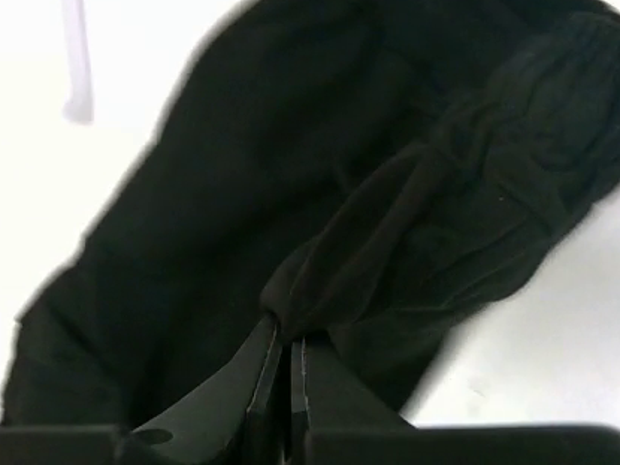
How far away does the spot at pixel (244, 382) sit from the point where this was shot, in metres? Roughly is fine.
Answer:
About 0.10 m
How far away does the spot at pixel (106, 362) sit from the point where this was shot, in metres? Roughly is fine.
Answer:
About 0.41 m
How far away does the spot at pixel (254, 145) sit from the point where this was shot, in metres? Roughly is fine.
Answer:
About 0.31 m
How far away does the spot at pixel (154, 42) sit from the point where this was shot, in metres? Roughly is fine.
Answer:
About 0.34 m
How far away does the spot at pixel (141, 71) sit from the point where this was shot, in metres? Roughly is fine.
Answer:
About 0.35 m
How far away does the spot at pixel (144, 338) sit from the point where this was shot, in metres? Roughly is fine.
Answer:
About 0.39 m
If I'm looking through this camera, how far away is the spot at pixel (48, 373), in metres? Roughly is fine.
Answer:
About 0.44 m
